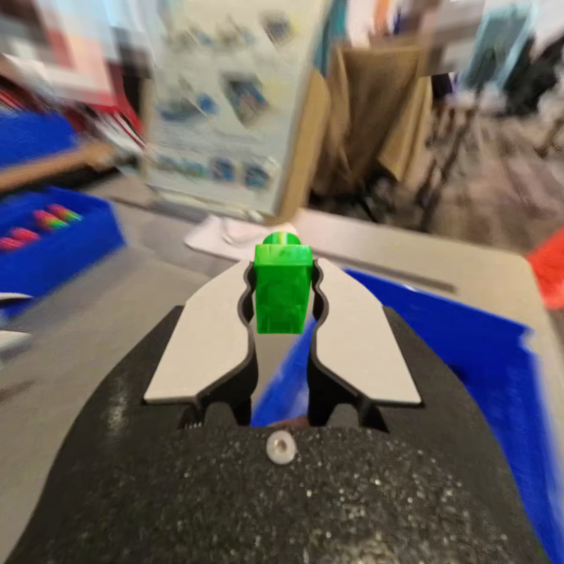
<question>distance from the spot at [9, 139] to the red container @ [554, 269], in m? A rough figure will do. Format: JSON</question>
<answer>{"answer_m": 2.25}</answer>
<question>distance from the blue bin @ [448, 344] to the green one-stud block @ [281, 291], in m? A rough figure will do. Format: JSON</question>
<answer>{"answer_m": 0.30}</answer>
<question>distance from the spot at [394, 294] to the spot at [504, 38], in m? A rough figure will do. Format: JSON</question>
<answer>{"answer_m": 1.55}</answer>
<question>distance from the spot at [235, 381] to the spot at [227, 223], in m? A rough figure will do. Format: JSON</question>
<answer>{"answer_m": 0.59}</answer>
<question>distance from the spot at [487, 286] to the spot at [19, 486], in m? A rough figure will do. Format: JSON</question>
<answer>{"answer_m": 0.71}</answer>
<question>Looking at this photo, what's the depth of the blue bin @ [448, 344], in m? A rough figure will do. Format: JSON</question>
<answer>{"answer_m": 0.32}</answer>
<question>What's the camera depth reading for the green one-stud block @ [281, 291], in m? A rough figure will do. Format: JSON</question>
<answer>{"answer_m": 0.14}</answer>
